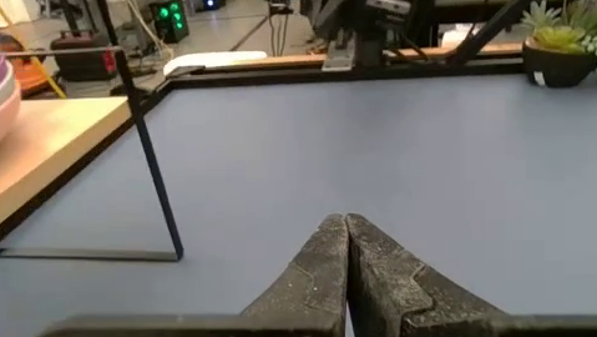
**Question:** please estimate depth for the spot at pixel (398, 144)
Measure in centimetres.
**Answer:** 48.7 cm

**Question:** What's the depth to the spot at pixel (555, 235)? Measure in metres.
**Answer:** 0.323 m

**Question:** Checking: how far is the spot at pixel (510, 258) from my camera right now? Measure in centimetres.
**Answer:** 30.7 cm

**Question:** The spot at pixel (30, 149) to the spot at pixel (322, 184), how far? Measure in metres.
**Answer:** 0.269 m

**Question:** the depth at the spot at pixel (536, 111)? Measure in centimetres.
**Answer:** 51.9 cm

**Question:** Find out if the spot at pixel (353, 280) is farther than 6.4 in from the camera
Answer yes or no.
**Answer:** No

